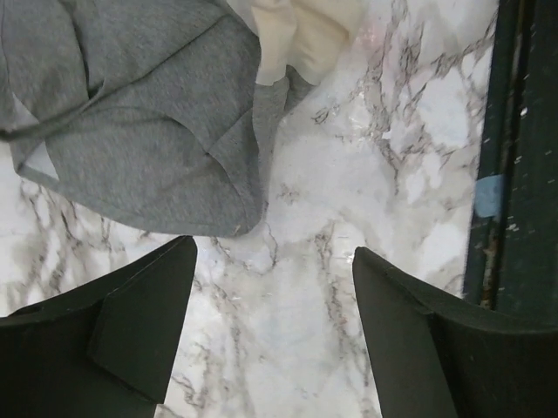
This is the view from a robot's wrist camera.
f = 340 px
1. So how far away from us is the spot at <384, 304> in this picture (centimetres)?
Approximately 11.3 cm
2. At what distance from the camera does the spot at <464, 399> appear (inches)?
Approximately 2.6 in
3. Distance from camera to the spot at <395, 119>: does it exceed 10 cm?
Yes
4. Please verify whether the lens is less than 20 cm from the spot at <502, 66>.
No
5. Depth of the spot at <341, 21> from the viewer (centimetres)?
Approximately 20.8 cm
